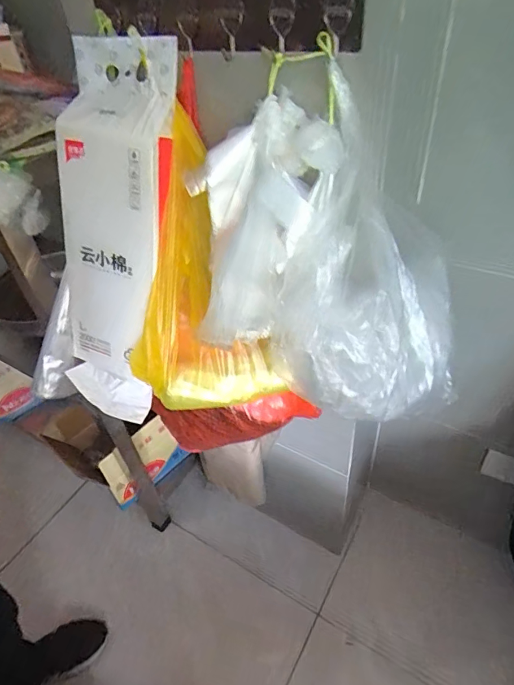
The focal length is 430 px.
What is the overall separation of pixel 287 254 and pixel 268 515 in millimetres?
999

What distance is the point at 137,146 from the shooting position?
0.519 metres

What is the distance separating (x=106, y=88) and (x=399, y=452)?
1.017 meters

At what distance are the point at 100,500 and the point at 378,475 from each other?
2.857 ft

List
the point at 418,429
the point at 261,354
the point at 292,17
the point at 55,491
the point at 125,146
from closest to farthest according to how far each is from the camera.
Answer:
1. the point at 292,17
2. the point at 125,146
3. the point at 261,354
4. the point at 418,429
5. the point at 55,491

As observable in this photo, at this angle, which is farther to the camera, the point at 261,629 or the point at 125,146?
the point at 261,629

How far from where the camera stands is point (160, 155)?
0.528 metres

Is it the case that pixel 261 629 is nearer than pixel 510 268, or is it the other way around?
pixel 510 268

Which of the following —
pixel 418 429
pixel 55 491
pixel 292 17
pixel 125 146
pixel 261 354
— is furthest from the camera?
pixel 55 491

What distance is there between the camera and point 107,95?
55.2 cm

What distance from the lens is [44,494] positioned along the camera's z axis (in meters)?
1.381

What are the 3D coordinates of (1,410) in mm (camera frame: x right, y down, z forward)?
(-863, 230, 1463)

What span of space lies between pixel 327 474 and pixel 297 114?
0.727m

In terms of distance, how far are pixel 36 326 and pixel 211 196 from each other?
681 mm

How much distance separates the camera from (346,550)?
1204 millimetres

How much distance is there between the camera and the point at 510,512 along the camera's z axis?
39.37 inches

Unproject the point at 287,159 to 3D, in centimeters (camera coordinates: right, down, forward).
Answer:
(3.3, -20.3, 48.0)

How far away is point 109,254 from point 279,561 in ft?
3.312

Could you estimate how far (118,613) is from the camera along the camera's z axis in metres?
1.143

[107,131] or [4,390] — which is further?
[4,390]

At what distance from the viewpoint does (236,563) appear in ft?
4.052

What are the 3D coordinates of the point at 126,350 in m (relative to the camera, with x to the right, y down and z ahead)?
(-0.195, 0.012, 0.648)

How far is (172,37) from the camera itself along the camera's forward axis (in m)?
0.498
